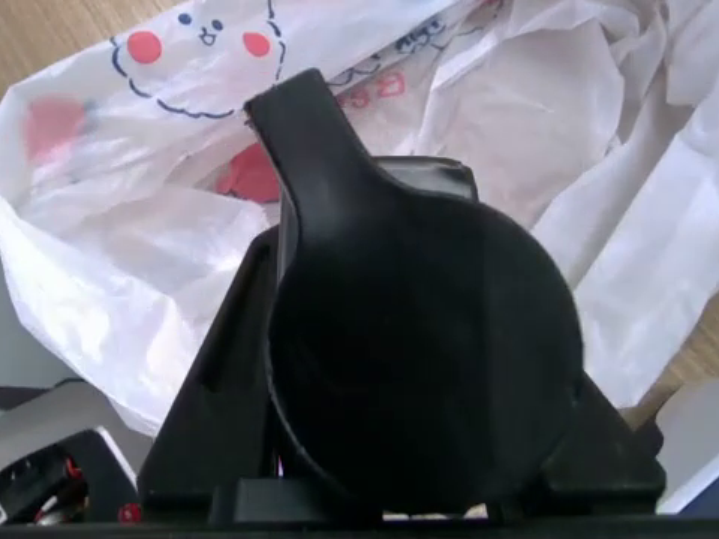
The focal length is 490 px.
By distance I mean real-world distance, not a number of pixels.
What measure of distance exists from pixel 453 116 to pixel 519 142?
1.34 inches

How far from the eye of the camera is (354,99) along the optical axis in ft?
0.81

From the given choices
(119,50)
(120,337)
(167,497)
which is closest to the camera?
(167,497)

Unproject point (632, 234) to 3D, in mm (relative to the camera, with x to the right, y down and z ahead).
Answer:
(106, -14, 199)

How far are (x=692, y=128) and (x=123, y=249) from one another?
0.23m

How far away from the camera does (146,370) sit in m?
0.12

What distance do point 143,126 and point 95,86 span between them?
0.02 metres

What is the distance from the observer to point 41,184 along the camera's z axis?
155 mm

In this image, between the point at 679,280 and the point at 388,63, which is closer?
the point at 679,280

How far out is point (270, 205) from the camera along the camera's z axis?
22.8 cm

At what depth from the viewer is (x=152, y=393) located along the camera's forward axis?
0.12m

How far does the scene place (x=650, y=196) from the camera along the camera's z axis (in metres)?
0.20

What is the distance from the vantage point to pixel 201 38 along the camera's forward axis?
0.573ft

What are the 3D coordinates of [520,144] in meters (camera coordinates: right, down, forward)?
(0.076, -0.059, 0.237)

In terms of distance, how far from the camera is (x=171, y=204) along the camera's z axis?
7.44 inches

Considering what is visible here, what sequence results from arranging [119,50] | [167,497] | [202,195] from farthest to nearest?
1. [202,195]
2. [119,50]
3. [167,497]

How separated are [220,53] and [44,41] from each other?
0.17 metres

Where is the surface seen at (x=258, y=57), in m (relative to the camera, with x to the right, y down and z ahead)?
(-0.040, -0.083, 0.187)

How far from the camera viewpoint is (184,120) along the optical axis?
0.577ft

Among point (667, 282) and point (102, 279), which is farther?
point (667, 282)

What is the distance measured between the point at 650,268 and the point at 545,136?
3.28 inches

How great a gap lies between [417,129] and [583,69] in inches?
3.53

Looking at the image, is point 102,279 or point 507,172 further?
point 507,172
